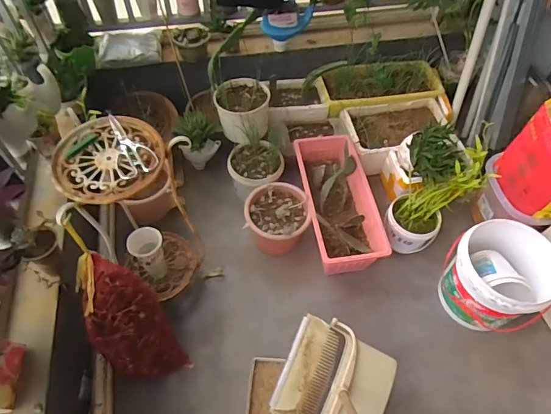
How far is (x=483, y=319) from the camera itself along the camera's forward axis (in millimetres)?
1153

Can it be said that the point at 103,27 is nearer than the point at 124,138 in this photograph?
No

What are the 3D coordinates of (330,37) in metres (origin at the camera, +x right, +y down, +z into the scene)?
(0.206, -0.640, 1.554)

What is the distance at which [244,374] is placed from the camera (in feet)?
3.742

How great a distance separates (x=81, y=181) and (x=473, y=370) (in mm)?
1157

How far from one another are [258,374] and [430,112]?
44.57 inches

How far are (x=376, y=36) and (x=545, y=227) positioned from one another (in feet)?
2.645

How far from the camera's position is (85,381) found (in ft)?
3.367

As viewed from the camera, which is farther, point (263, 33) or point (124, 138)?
point (263, 33)

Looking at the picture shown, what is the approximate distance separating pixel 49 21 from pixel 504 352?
1788mm

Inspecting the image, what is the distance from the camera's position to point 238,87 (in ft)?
4.719

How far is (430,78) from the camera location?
1.606 m

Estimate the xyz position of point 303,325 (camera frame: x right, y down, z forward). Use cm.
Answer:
(7.3, 30.6, 106.5)

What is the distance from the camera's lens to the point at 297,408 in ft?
3.335

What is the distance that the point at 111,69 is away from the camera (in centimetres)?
145.0

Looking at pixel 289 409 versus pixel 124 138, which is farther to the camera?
pixel 289 409

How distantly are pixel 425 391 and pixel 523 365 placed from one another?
13.86 inches

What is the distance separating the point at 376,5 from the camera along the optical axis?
1583 mm

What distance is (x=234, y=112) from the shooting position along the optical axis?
1.350m

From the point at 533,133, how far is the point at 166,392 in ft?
4.033

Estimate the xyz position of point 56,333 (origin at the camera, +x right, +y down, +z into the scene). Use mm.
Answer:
(-509, 294, 956)

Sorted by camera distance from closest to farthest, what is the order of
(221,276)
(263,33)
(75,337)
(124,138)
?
1. (124,138)
2. (75,337)
3. (221,276)
4. (263,33)

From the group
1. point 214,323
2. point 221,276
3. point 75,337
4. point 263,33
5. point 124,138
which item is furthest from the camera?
point 263,33
